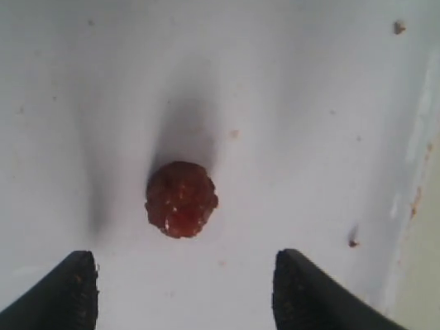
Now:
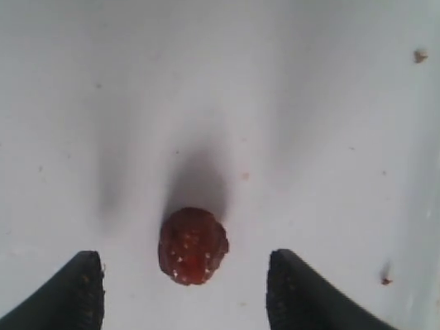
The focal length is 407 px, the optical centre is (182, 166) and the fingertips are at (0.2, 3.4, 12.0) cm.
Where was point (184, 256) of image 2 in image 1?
[177, 207]
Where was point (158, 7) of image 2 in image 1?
out of view
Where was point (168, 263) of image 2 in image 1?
[159, 214]
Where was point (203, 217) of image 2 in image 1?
[194, 170]
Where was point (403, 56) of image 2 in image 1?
[384, 27]
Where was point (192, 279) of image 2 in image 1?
[183, 231]
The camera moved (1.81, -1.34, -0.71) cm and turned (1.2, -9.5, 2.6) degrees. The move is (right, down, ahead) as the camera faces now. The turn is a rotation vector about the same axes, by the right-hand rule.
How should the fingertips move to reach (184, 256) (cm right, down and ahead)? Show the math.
Same point in image 1: (177, 207)
Lens distortion: small
Without the rotation = (177, 207) rotated by (-1.2, 9.5, -2.6) degrees = (247, 215)
Parallax in x = 247 − 184 = 63 px
Pixels from centre = 247 − 182 = 65 px
Depth = (focal length × move right − pixels from centre × move ahead) / parallax = (407 × 1.81 − 65 × (-0.71)) / 63 = (736.67 − (-46.15)) / 63 = 782.82 / 63 = 12.4 cm
Right of the camera = (x − centre x) × depth / focal length = (184 − 182) × 12.4 / 407 = 0.1 cm
Down from the camera = (y − centre y) × depth / focal length = (256 − 166) × 12.4 / 407 = 2.7 cm
From the fingertips = (right, down, depth) − fingertips = (0.1, 2.7, 12.4) − (0.2, 3.4, 12.0) = (-0.1, -0.7, 0.4) cm
If I closed now, would that point be between the fingertips? maybe
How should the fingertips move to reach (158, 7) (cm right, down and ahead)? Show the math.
Same point in image 1: out of view, so can't triangulate
Depth ≈ 13.2 cm
Right of the camera = (x − centre x) × depth / focal length = (158 − 182) × 13.2 / 407 = -0.8 cm
Down from the camera = (y − centre y) × depth / focal length = (7 − 166) × 13.2 / 407 = -5.2 cm
From the fingertips = (right, down, depth) − fingertips = (-0.8, -5.2, 13.2) − (0.2, 3.4, 12.0) = (-1.0, -8.6, 1.2) cm
If I closed now, would that point be between the fingertips? no
